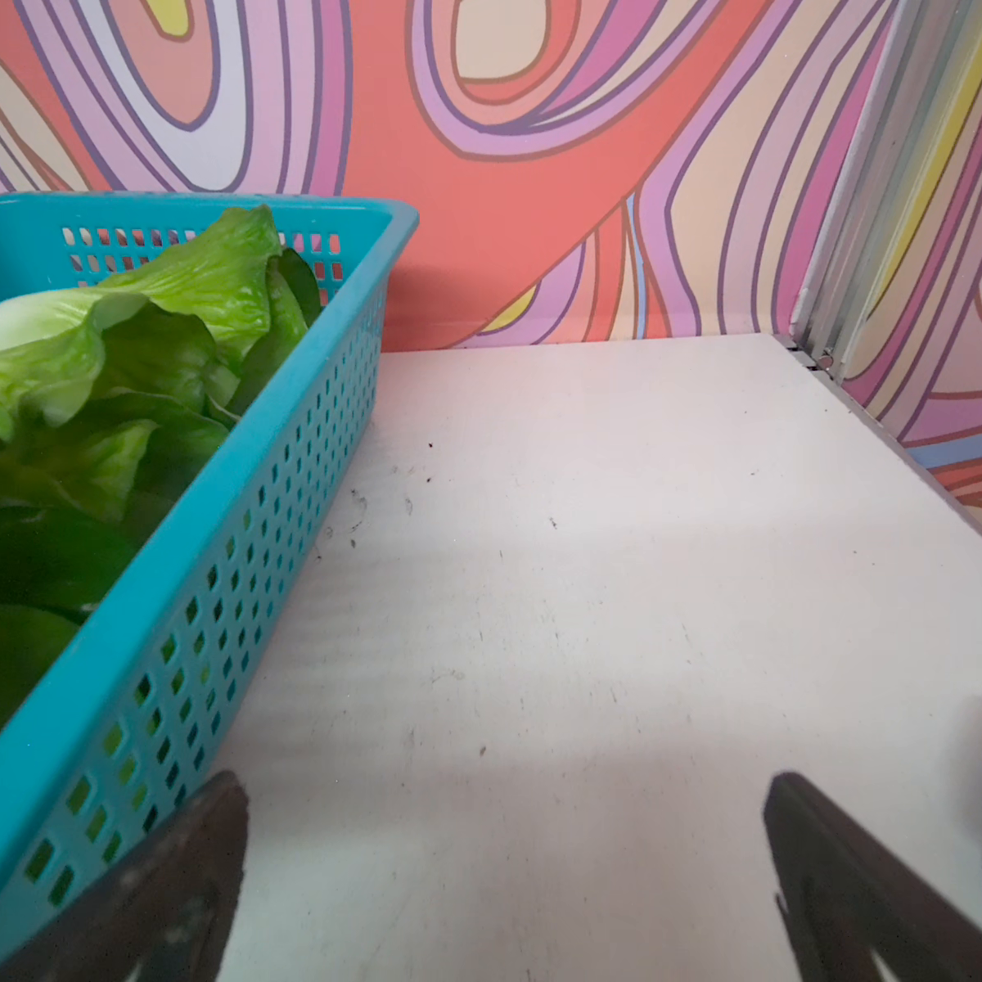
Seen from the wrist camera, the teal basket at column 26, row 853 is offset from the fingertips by 66 millimetres to the left.
